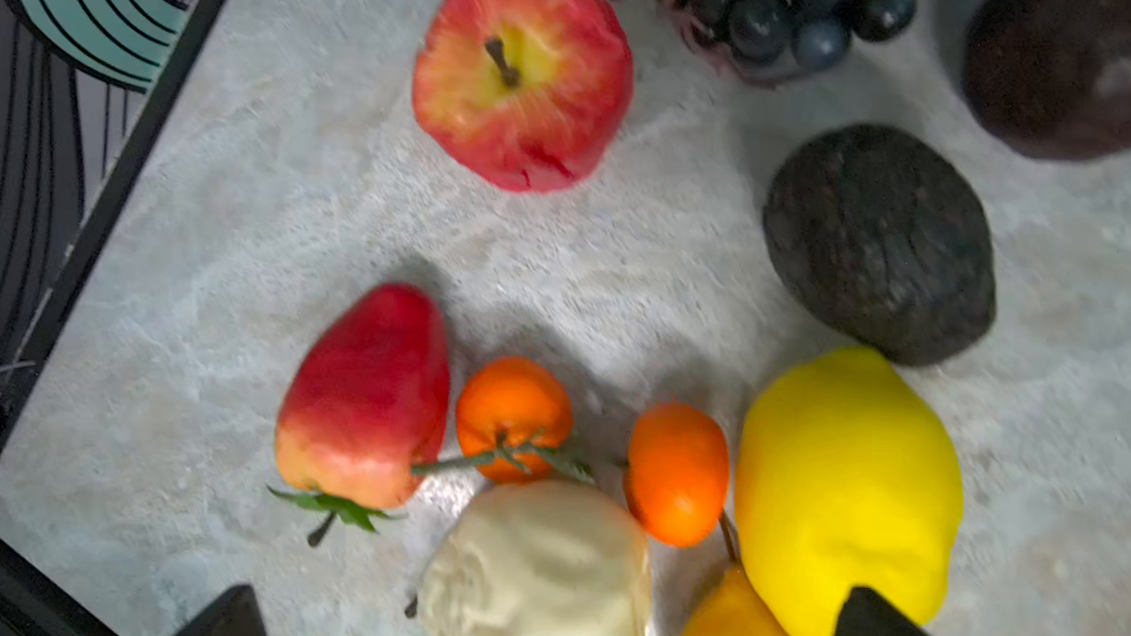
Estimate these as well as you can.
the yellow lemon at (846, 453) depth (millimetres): 172
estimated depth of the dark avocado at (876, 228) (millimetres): 165
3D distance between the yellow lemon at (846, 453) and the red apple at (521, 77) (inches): 5
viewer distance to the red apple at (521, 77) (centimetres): 17
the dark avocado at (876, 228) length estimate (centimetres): 8
